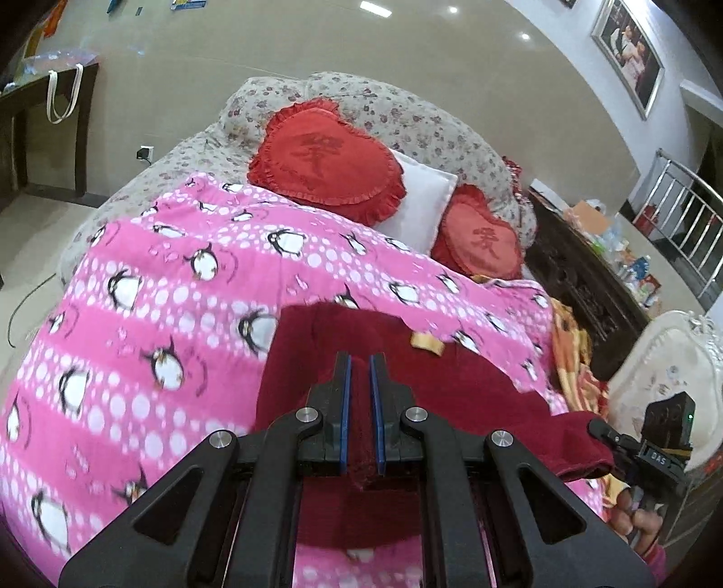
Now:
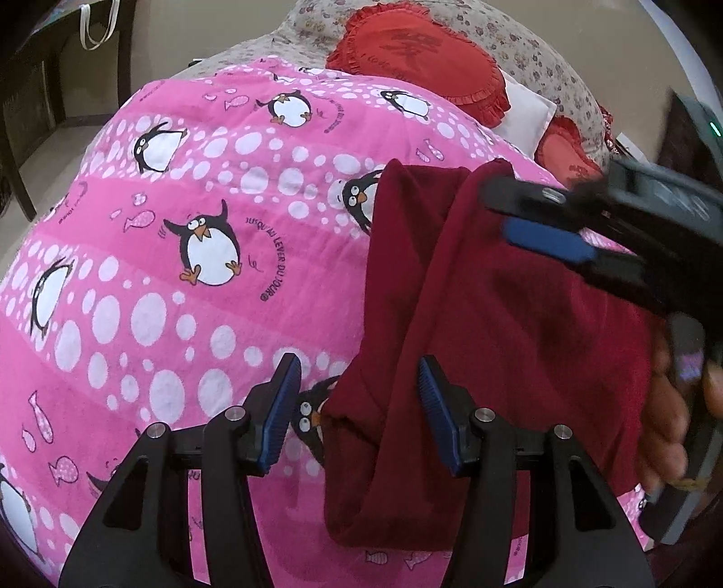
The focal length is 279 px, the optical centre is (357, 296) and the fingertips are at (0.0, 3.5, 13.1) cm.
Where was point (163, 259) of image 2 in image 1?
[143, 374]
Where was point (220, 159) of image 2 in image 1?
[165, 306]
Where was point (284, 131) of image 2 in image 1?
[201, 285]
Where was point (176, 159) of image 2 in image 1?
[138, 301]
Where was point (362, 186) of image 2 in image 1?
[249, 321]
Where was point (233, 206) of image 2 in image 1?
[176, 340]
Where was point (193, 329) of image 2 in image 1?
[164, 412]
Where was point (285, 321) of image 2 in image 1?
[210, 406]
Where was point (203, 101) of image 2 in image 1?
[149, 255]
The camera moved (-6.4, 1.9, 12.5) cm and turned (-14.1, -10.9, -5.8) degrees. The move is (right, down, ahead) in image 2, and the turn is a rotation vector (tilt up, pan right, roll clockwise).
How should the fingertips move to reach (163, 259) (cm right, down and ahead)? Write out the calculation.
In image 1: (143, 374)
Lens distortion: too large to triangulate
Depth by eye: about 11.6 cm
Right of the camera: about -9.9 cm
Down from the camera: about -1.9 cm
From the fingertips = (right, down, depth) - fingertips = (-9.9, -1.9, 11.6) - (0.0, 3.5, 13.1) = (-9.9, -5.4, -1.5) cm
Between the fingers? no
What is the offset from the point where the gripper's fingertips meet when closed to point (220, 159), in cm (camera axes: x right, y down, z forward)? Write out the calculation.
In image 1: (165, 306)
Lens distortion: too large to triangulate
Depth by eye: about 15.6 cm
Right of the camera: about -9.3 cm
Down from the camera: about -9.3 cm
From the fingertips = (right, down, depth) - fingertips = (-9.3, -9.3, 15.6) - (0.0, 3.5, 13.1) = (-9.3, -12.8, 2.5) cm
Between the fingers? no
